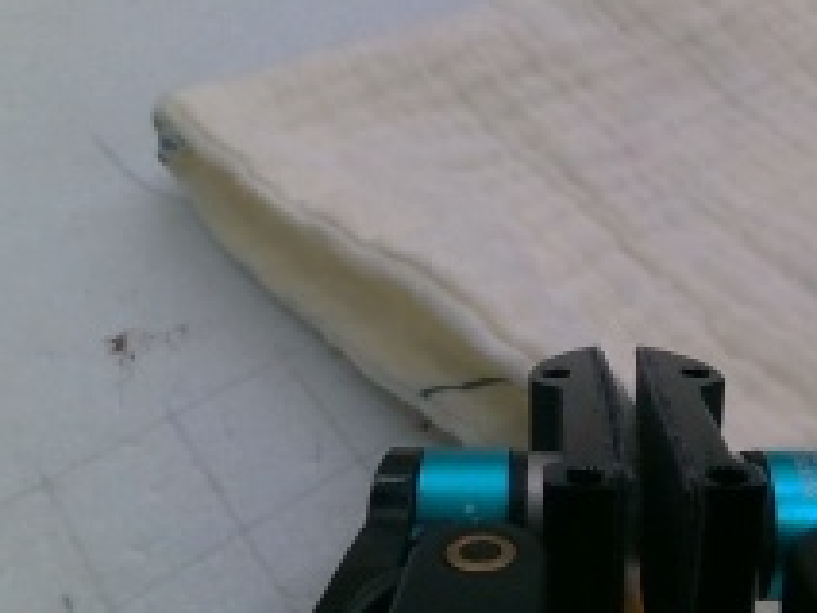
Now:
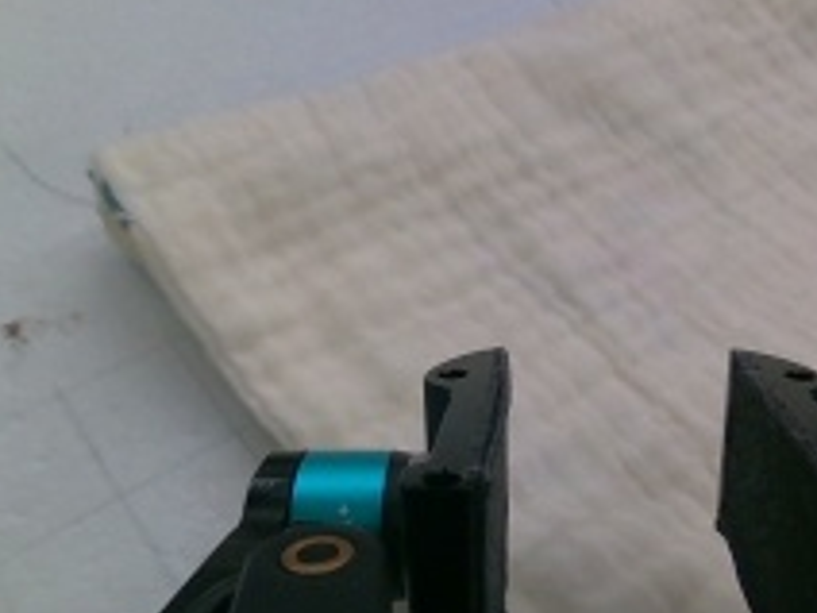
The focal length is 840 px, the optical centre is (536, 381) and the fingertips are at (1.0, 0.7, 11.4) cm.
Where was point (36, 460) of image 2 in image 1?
[152, 491]
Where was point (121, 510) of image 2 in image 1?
[244, 546]
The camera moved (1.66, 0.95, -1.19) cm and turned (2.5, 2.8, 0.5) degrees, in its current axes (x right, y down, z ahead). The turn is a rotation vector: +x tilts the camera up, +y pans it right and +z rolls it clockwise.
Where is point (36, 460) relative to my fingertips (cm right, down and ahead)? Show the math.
In image 1: (152, 491)
Lens distortion: small
With the camera's turn undone = (152, 491) rotated by (-2.5, -2.8, -0.5) degrees = (99, 535)
Disparity in y = 535 - 460 = 75 px
Pixels from centre = 535 - 381 = 154 px
Depth = (focal length × move down - pixels from centre × move ahead) / disparity = (840 × 0.95 - 154 × (-1.19)) / 75 = (798 - (-183.26)) / 75 = 981.26 / 75 = 13.1 cm
Right of the camera = (x - centre x) × depth / focal length = (36 - 536) × 13.1 / 840 = -7.8 cm
Down from the camera = (y - centre y) × depth / focal length = (460 - 381) × 13.1 / 840 = 1.2 cm
From the fingertips = (right, down, depth) - fingertips = (-7.8, 1.2, 13.1) - (1.0, 0.7, 11.4) = (-8.8, 0.5, 1.7) cm
Between the fingers? no
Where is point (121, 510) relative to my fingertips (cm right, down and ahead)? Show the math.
In image 1: (244, 546)
Lens distortion: small
With the camera's turn undone = (244, 546) rotated by (-2.5, -2.8, -0.5) degrees = (196, 591)
Disparity in y = 591 - 510 = 81 px
Pixels from centre = 591 - 381 = 210 px
Depth = (focal length × move down - pixels from centre × move ahead) / disparity = (840 × 0.95 - 210 × (-1.19)) / 81 = (798 - (-249.9)) / 81 = 1047.9 / 81 = 12.9 cm
Right of the camera = (x - centre x) × depth / focal length = (121 - 536) × 12.9 / 840 = -6.4 cm
Down from the camera = (y - centre y) × depth / focal length = (510 - 381) × 12.9 / 840 = 2.0 cm
From the fingertips = (right, down, depth) - fingertips = (-6.4, 2.0, 12.9) - (1.0, 0.7, 11.4) = (-7.4, 1.3, 1.5) cm
Between the fingers? no
